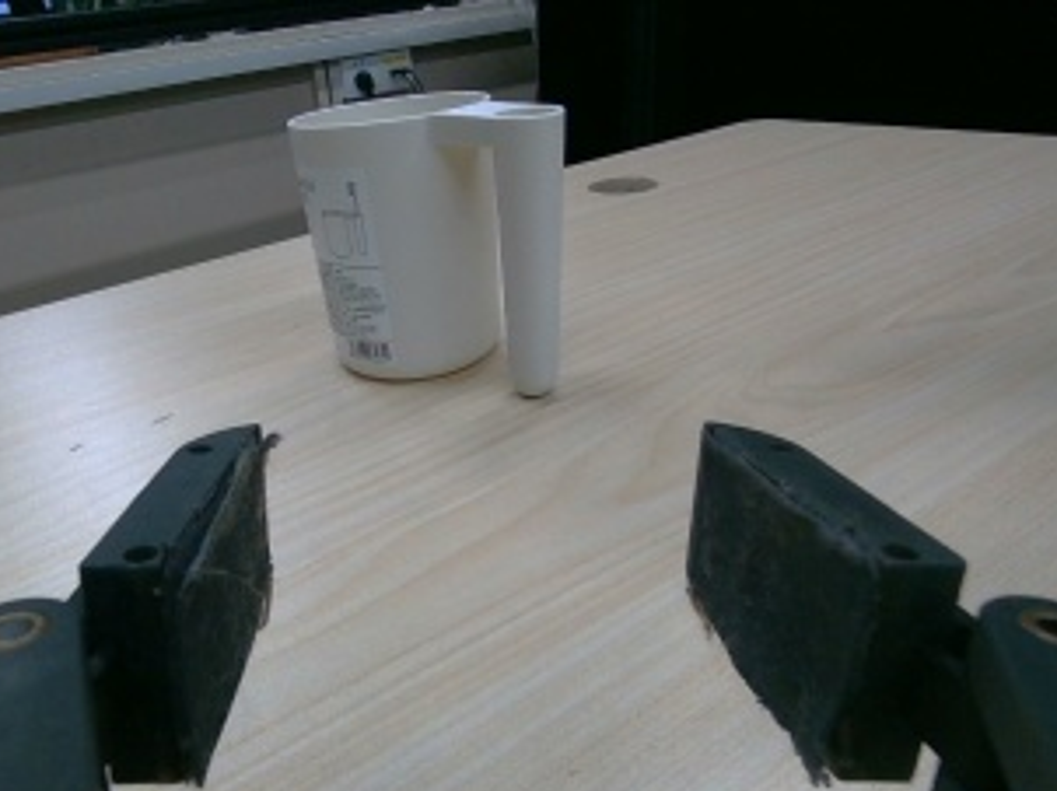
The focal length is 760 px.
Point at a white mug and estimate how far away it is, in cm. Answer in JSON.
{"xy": [432, 166], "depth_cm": 25.5}
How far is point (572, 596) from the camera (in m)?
0.187
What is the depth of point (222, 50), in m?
1.490
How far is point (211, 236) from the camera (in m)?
1.662
